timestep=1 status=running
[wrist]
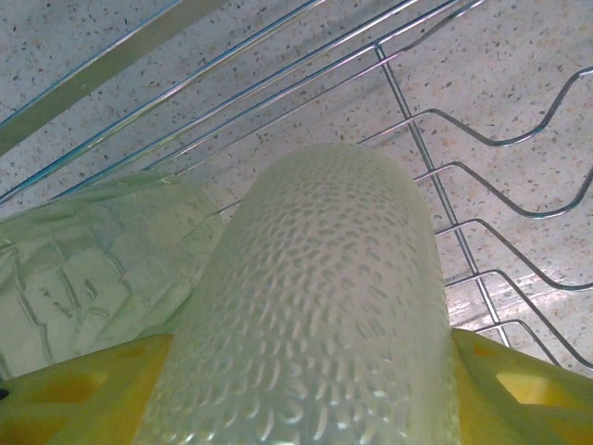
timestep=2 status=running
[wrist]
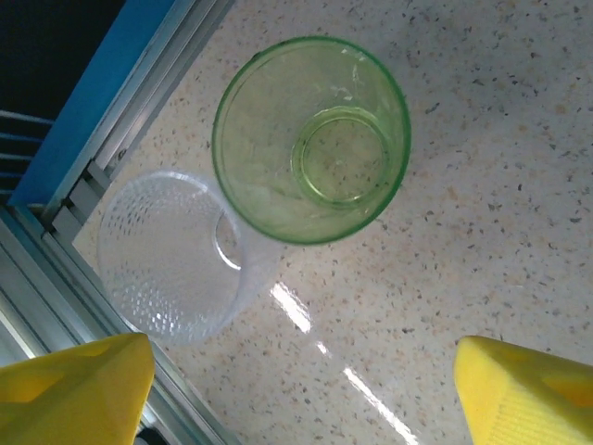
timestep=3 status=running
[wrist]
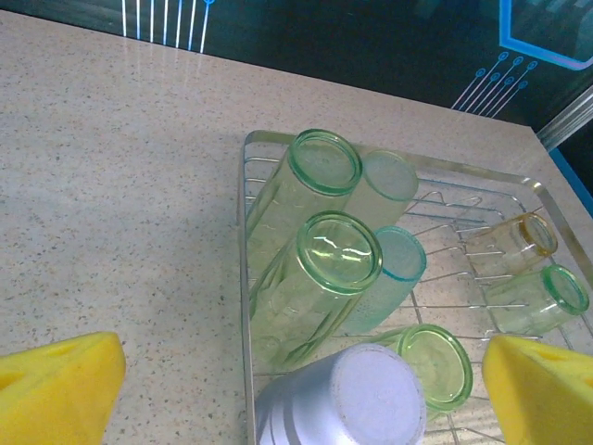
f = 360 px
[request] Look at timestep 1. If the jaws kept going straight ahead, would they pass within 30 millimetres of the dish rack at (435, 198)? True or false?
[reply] false
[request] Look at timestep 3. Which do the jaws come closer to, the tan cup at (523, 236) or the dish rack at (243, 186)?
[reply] the dish rack
